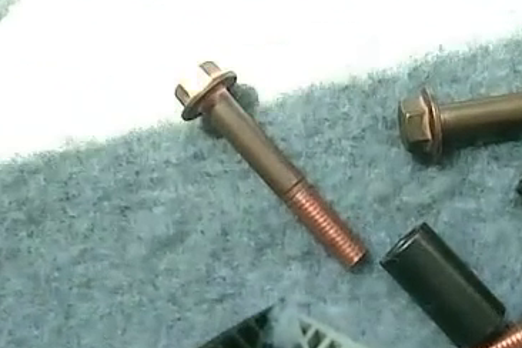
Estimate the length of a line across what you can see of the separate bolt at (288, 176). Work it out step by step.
Actual size ≈ 7.0 cm
Edges: (194, 83), (366, 254)
Apparent size = √((366 - 194)² + (254 - 83)²) = 243 px
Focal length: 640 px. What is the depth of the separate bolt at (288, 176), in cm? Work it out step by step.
Distance from the camera = focal length · actual size / apparent size = 640 · 7.0 / 243 = 18.4 cm
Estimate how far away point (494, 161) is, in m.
0.190
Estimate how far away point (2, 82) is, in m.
0.208
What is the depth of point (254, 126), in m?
0.190
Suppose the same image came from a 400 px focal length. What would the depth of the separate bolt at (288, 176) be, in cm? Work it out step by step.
Distance from the camera = focal length · actual size / apparent size = 400 · 7.0 / 243 = 11.5 cm
